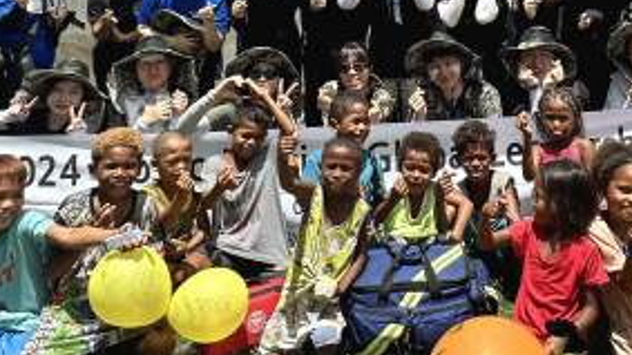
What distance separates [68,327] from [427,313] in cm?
172

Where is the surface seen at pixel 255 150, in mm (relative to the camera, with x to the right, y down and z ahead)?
(-346, -183, 3990)

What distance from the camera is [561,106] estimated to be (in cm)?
354

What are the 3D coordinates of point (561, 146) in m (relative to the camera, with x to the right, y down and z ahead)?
(1.52, -0.19, 3.63)

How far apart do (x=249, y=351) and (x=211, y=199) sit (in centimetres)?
85

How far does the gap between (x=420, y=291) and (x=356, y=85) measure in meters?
1.76

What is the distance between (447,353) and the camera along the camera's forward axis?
7.92 ft

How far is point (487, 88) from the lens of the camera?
14.6ft

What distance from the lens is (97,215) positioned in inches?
132

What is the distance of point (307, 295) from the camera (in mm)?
3326

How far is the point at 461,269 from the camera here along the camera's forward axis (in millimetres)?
3171

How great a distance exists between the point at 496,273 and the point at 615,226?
1.24m

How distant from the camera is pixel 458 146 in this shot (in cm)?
352

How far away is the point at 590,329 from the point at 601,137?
5.57 feet

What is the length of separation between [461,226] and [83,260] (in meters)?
1.97

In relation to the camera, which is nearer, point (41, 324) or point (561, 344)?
point (561, 344)

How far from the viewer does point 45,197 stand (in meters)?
4.85

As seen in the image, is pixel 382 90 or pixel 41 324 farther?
pixel 382 90

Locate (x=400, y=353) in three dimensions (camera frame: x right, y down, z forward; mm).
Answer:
(460, 886, 3267)

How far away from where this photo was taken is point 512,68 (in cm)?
446

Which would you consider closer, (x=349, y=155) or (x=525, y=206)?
(x=349, y=155)

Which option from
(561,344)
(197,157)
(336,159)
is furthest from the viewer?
(197,157)

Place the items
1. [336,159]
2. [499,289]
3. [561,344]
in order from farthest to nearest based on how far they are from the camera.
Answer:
[499,289]
[336,159]
[561,344]
